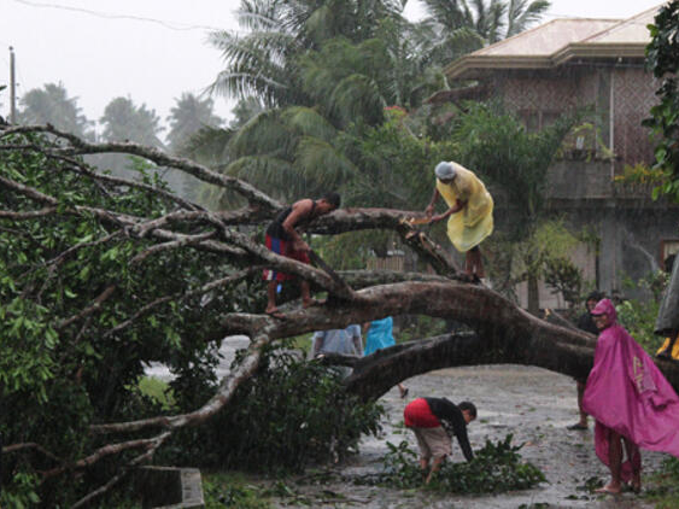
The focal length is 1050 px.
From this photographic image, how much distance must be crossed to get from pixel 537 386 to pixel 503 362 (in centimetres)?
656

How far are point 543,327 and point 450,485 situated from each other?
262 centimetres

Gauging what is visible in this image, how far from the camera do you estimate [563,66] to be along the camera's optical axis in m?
26.1

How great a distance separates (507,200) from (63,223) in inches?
644

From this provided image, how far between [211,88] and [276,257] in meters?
24.0

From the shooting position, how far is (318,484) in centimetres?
987

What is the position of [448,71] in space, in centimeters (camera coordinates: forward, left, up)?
(2742, -283, 476)

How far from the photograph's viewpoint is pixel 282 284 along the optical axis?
11135mm

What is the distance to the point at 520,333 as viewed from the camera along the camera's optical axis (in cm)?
1117

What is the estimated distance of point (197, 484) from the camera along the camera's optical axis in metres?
7.62

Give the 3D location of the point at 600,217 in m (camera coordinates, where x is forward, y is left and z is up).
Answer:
(25.86, -6.42, 0.91)

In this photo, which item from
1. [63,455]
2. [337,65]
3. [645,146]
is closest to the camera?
[63,455]

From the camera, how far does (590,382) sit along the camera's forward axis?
371 inches

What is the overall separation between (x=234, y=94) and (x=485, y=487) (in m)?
25.1

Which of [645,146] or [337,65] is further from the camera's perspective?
[337,65]

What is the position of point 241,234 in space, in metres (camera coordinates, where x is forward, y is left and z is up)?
(8.57, 0.79, 0.16)

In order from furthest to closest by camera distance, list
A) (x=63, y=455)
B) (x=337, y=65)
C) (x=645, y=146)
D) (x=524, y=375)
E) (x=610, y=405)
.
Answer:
(x=337, y=65)
(x=645, y=146)
(x=524, y=375)
(x=610, y=405)
(x=63, y=455)

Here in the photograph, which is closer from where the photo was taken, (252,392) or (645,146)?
(252,392)

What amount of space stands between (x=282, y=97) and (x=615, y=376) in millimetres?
25180

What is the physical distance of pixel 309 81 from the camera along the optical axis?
30.4 metres

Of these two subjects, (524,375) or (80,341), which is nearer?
(80,341)

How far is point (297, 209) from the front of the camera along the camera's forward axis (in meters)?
9.55

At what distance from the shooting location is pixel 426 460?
9.90m
